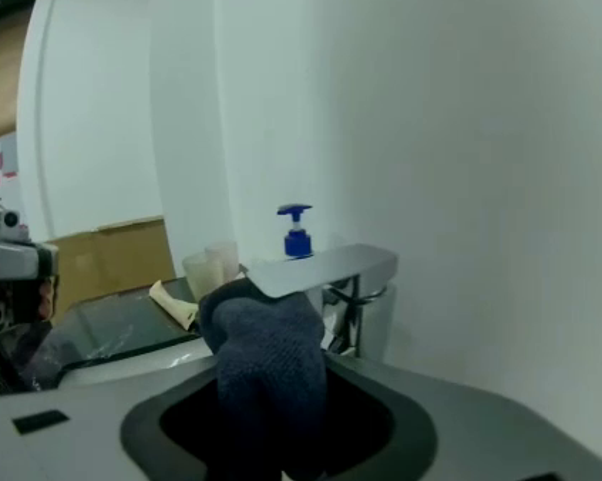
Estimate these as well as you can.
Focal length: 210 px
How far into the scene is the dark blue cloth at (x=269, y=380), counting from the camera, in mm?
Looks like 67 mm.

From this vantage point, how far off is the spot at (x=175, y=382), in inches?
About 2.5 in from the camera.

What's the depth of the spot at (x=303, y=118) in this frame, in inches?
It's 10.8 in away.

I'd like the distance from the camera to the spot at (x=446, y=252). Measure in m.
Its depth is about 0.157 m.

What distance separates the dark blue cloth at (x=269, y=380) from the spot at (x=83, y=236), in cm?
I get 101.4 cm.

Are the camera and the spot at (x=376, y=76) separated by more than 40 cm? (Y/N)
N

